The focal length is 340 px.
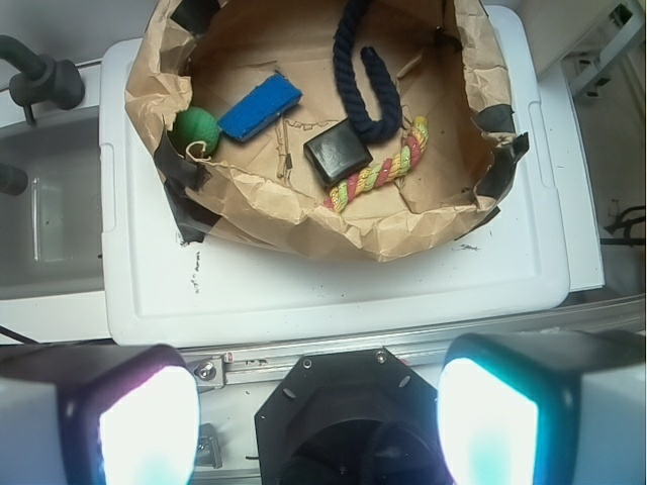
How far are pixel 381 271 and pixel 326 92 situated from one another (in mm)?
167

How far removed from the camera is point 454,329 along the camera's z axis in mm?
288

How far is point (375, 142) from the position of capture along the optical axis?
282 millimetres

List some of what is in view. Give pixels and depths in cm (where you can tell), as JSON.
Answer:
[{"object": "green ball", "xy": [194, 129], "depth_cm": 26.8}, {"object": "black base plate", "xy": [338, 420]}, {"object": "white tabletop", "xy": [334, 282]}]

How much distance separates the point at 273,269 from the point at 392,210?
0.12 meters

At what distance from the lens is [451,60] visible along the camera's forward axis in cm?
26.6

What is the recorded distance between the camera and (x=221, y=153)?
292 millimetres

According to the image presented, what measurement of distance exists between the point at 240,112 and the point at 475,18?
187 mm

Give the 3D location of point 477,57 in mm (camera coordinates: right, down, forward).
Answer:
(102, -114, 191)

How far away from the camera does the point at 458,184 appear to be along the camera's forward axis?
10.75 inches

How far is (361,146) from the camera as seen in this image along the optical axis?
274mm

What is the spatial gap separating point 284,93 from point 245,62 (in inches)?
2.18

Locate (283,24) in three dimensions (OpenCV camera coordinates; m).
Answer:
(-0.021, -0.200, 0.290)

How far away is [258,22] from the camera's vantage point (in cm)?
28.5

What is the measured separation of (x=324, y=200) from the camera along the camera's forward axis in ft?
0.93
